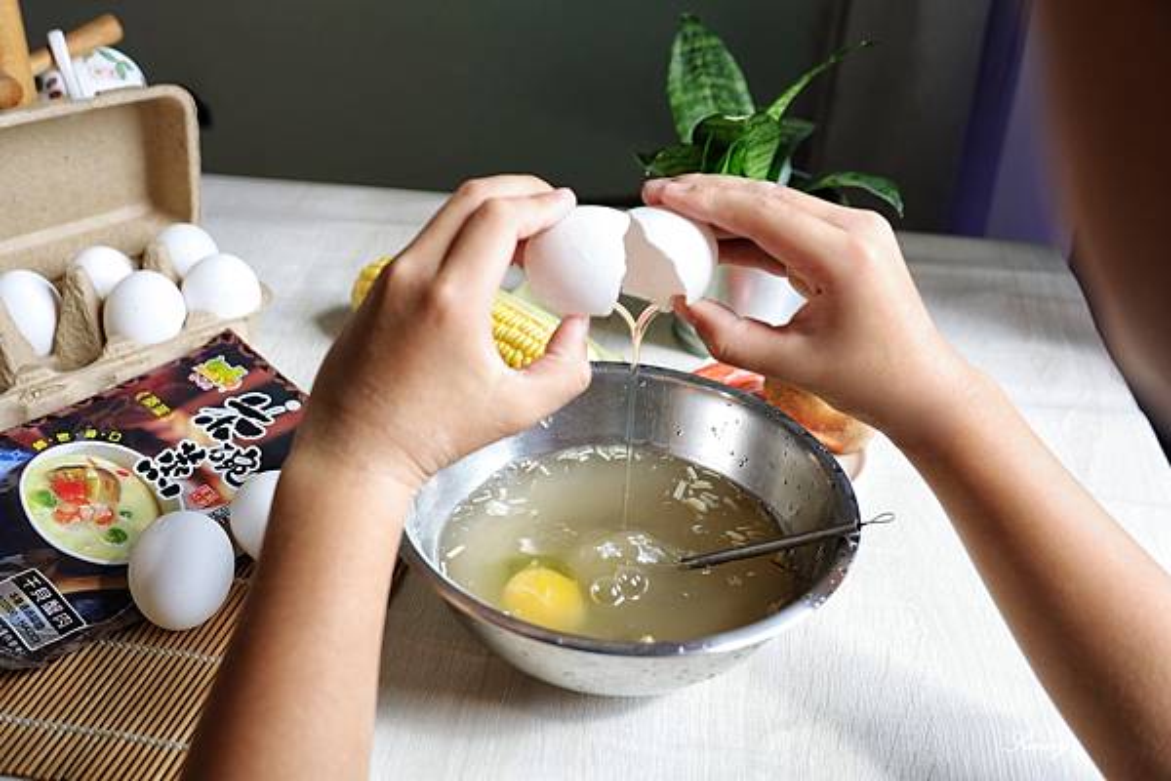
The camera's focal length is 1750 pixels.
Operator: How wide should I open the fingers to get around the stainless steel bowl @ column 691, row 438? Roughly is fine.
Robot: It's about 8 inches across.
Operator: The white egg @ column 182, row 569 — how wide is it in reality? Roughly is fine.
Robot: 2 inches
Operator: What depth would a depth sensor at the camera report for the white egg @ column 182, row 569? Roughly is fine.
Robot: Approximately 32 inches.
